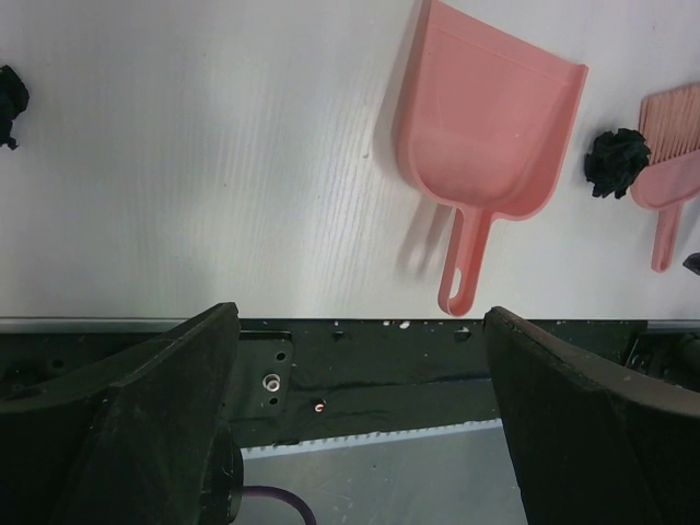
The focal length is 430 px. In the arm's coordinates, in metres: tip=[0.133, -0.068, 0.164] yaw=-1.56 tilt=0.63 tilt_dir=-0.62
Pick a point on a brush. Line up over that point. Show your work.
Brush: pixel (673, 153)
Spot straight below the gripper: (268, 212)
Gap right in the image ≈ 0.386 m
Gap up in the image ≈ 0.018 m
Image right, in the arm's axes = (cos(yaw), sin(yaw)) = (cos(-1.56), sin(-1.56)) = (0.011, -1.000)
Image up, in the arm's axes = (-sin(yaw), cos(yaw)) = (1.000, 0.011)
Move = gap right × image right + gap up × image up = 0.386 × (0.011, -1.000) + 0.018 × (1.000, 0.011) = (0.022, -0.386) m
Goal = tip + move = (0.133, -0.068) + (0.022, -0.386) = (0.155, -0.454) m
Length of the move = √(0.022² + (-0.386)²) = 0.387 m
Lined up already (within 0.02 m)? 0.387 ≥ 0.02, so no
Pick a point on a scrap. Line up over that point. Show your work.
Scrap: pixel (618, 162)
Spot straight below the gripper: (268, 212)
Gap right in the image ≈ 0.281 m
Gap up in the image ≈ 0.019 m
Image right, in the arm's axes = (cos(yaw), sin(yaw)) = (cos(-1.56), sin(-1.56)) = (0.011, -1.000)
Image up, in the arm's axes = (-sin(yaw), cos(yaw)) = (1.000, 0.011)
Move = gap right × image right + gap up × image up = 0.281 × (0.011, -1.000) + 0.019 × (1.000, 0.011) = (0.022, -0.281) m
Goal = tip + move = (0.133, -0.068) + (0.022, -0.281) = (0.155, -0.349) m
Length of the move = √(0.022² + (-0.281)²) = 0.282 m
Lined up already (within 0.02 m)? 0.282 ≥ 0.02, so no
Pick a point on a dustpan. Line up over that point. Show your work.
Dustpan: pixel (487, 131)
Spot straight below the gripper: (268, 212)
Gap right in the image ≈ 0.168 m
Gap up in the image ≈ 0.045 m
Image right, in the arm's axes = (cos(yaw), sin(yaw)) = (cos(-1.56), sin(-1.56)) = (0.011, -1.000)
Image up, in the arm's axes = (-sin(yaw), cos(yaw)) = (1.000, 0.011)
Move = gap right × image right + gap up × image up = 0.168 × (0.011, -1.000) + 0.045 × (1.000, 0.011) = (0.047, -0.168) m
Goal = tip + move = (0.133, -0.068) + (0.047, -0.168) = (0.180, -0.236) m
Length of the move = √(0.047² + (-0.168)²) = 0.174 m
Lined up already (within 0.02 m)? 0.174 ≥ 0.02, so no
